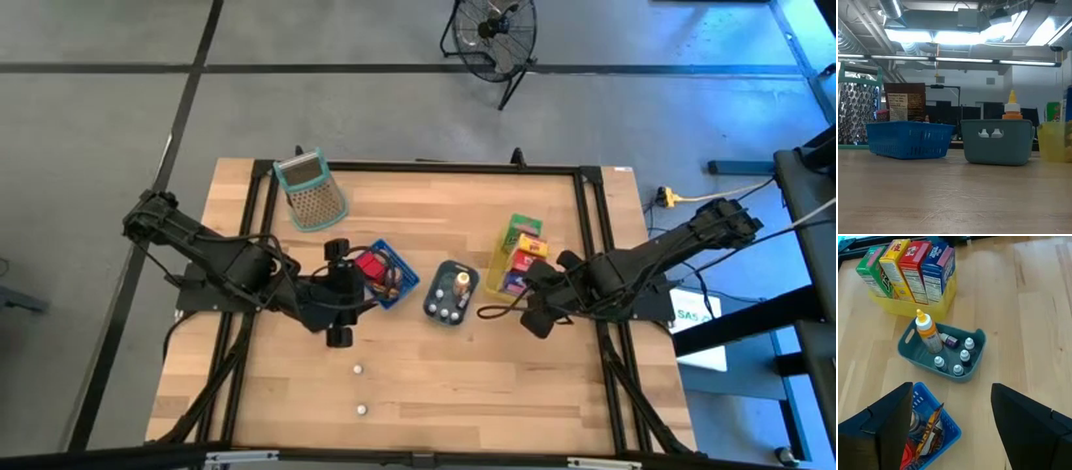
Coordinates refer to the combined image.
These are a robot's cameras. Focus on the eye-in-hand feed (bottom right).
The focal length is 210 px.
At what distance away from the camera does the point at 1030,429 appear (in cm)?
7.3

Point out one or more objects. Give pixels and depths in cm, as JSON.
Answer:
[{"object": "yellow tray", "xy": [893, 305], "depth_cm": 47.9}, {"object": "small bottles", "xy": [965, 357], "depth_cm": 38.6}]

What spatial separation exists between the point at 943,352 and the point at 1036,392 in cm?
18.9

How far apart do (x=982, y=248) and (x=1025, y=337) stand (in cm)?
29.2

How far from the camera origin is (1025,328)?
1.446 ft

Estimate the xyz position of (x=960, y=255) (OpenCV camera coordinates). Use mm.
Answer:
(11, -263, 575)

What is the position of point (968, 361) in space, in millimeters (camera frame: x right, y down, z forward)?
(23, 15, 392)

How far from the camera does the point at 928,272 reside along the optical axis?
388mm

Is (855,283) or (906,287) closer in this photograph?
(906,287)

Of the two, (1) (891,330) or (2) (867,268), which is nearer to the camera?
(2) (867,268)

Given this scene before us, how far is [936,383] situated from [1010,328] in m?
0.187

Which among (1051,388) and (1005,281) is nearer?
(1051,388)

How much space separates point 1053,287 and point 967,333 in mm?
226

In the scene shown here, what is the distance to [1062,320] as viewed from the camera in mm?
437

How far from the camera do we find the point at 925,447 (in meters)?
0.306

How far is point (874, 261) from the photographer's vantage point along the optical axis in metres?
0.422

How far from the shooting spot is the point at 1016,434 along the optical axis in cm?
8.2

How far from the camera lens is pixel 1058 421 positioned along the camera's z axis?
7.0cm
